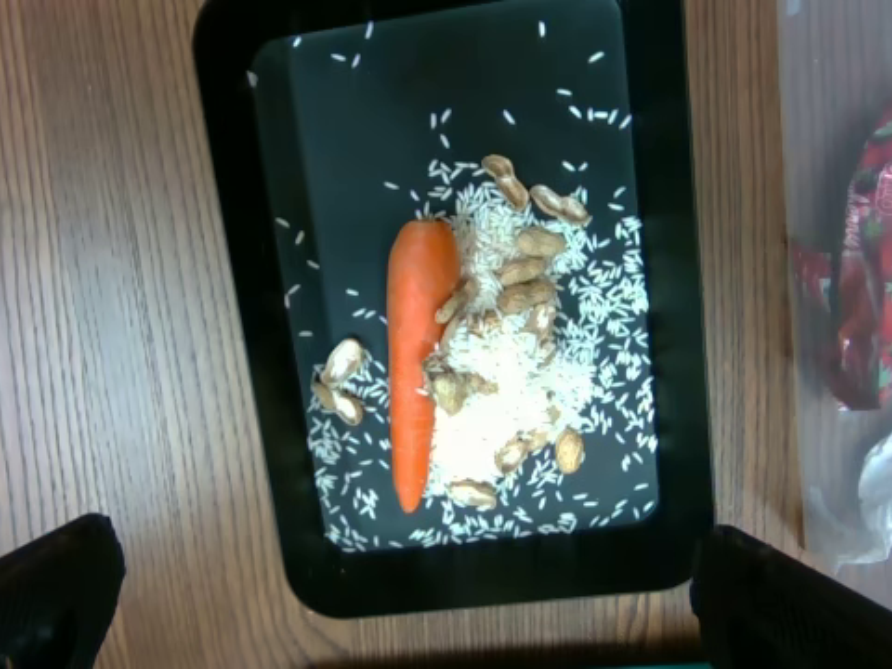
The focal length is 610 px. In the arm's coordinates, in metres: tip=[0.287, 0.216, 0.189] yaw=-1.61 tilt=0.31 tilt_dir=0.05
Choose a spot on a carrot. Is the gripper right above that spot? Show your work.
Carrot: pixel (419, 354)
Spot straight below the gripper: (418, 358)
Gap right in the image ≈ 0.000 m
Gap up in the image ≈ 0.002 m
Image right, in the arm's axes = (cos(yaw), sin(yaw)) = (cos(-1.61), sin(-1.61)) = (-0.039, -0.999)
Image up, in the arm's axes = (-sin(yaw), cos(yaw)) = (0.999, -0.039)
Move = gap right × image right + gap up × image up = 0.000 × (-0.039, -0.999) + 0.002 × (0.999, -0.039) = (0.002, 0.000) m
Goal = tip + move = (0.287, 0.216) + (0.002, 0.000) = (0.289, 0.216) m
Distance to move = √(0.002² + 0.000²) = 0.002 m
Lined up (within 0.02 m)? 0.002 < 0.02, so yes
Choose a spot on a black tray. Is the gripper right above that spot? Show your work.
Black tray: pixel (246, 223)
Spot straight below the gripper: (418, 358)
Gap right in the image ≈ -0.079 m
Gap up in the image ≈ 0.057 m
Image right, in the arm's axes = (cos(yaw), sin(yaw)) = (cos(-1.61), sin(-1.61)) = (-0.039, -0.999)
Image up, in the arm's axes = (-sin(yaw), cos(yaw)) = (0.999, -0.039)
Move = gap right × image right + gap up × image up = -0.079 × (-0.039, -0.999) + 0.057 × (0.999, -0.039) = (0.060, 0.077) m
Goal = tip + move = (0.287, 0.216) + (0.060, 0.077) = (0.347, 0.293) m
Distance to move = √(0.060² + 0.077²) = 0.098 m
Lined up (within 0.02 m)? 0.098 ≥ 0.02, so no
